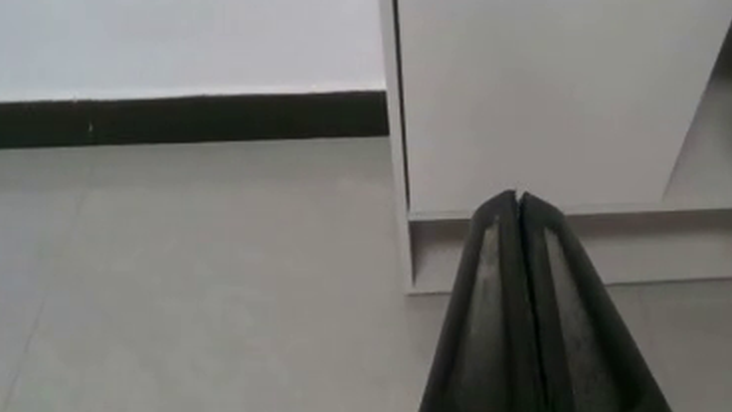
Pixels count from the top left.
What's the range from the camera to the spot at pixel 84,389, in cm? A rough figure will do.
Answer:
~64 centimeters.
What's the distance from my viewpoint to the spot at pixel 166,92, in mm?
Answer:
~774 millimeters.
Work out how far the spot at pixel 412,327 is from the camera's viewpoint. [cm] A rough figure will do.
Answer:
~65 centimeters.
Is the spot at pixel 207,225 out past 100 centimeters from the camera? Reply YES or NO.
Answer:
NO.
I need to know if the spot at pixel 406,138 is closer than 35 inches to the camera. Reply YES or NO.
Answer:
YES.
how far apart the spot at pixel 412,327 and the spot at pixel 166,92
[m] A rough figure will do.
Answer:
~0.38 meters.
